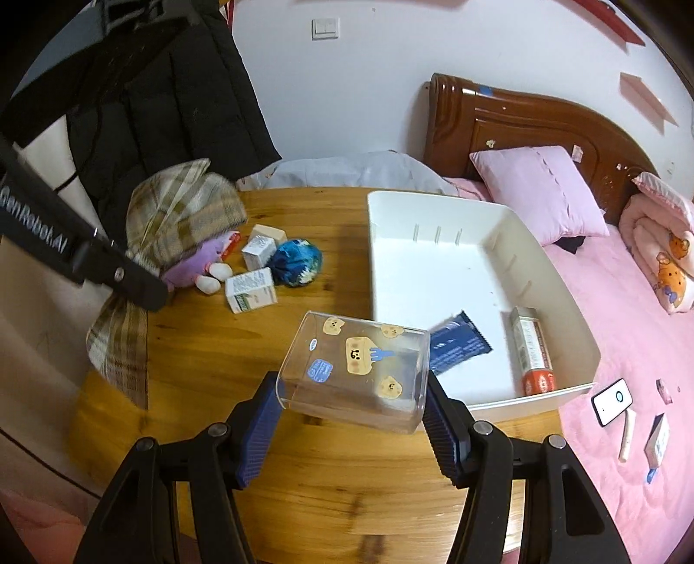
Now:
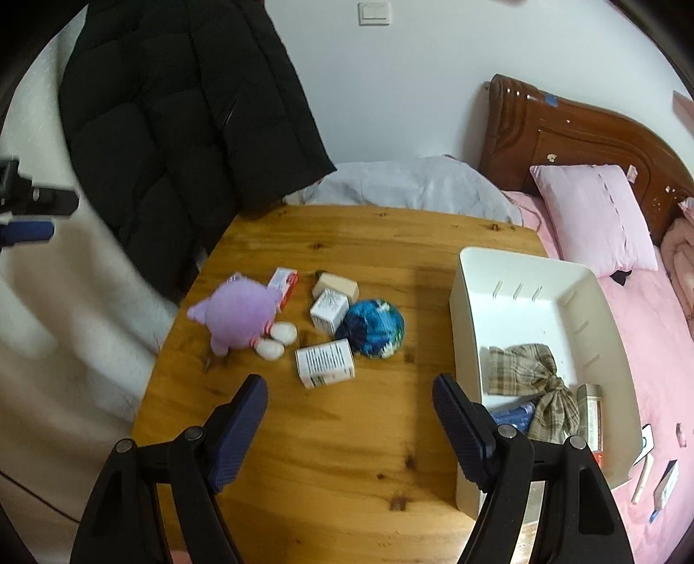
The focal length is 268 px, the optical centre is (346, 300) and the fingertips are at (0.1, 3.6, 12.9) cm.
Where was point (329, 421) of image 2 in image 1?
[253, 339]
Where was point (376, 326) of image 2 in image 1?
[295, 256]
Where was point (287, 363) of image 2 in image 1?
[222, 297]
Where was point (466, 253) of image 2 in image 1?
[374, 195]
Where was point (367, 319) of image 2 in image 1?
[288, 252]
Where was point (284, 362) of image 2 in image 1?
[220, 297]
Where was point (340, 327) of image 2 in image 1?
[267, 263]
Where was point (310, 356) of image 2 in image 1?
[237, 281]
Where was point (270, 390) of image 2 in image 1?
[205, 317]
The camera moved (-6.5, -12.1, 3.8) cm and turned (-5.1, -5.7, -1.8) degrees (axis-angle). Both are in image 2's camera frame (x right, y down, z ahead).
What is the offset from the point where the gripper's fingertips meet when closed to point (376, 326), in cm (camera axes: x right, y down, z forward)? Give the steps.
Match in image 1: (295, 256)
Lens distortion: small
With the camera's turn undone = (295, 256) rotated by (5.1, 5.7, 1.8) degrees = (323, 231)
Disparity in y = 231 - 326 = -95 px
Pixels from centre = 231 - 300 = -69 px
Depth = (focal length * move down - pixels from centre * move ahead) / disparity = (268 * (-12.1) - (-69) * 3.8) / (-95) = (-3242.8 - (-262.2)) / (-95) = -2980.6 / (-95) = 31.4 cm
Right of the camera = (x - centre x) * depth / focal length = (376 - 346) * 31.4 / 268 = 3.5 cm
Down from the camera = (y - centre y) * depth / focal length = (326 - 300) * 31.4 / 268 = 3.0 cm
From the fingertips = (right, down, depth) - fingertips = (3.5, 3.0, 31.4) - (0.1, 3.6, 12.9) = (3.4, -0.6, 18.5) cm
If I closed now, would that point be between the fingertips? no
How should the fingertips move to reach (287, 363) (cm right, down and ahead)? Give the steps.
Match in image 1: (222, 297)
Lens distortion: small
With the camera's turn undone = (222, 297) rotated by (5.1, 5.7, 1.8) degrees = (253, 270)
Disparity in y = 270 - 363 = -93 px
Pixels from centre = 270 - 300 = -30 px
Depth = (focal length * move down - pixels from centre * move ahead) / disparity = (268 * (-12.1) - (-30) * 3.8) / (-93) = (-3242.8 - (-114)) / (-93) = -3128.8 / (-93) = 33.6 cm
Right of the camera: about -7.7 cm
Down from the camera: about 8.2 cm
From the fingertips = (right, down, depth) - fingertips = (-7.7, 8.2, 33.6) - (0.1, 3.6, 12.9) = (-7.8, 4.6, 20.7) cm
If I closed now, would that point be between the fingertips? no
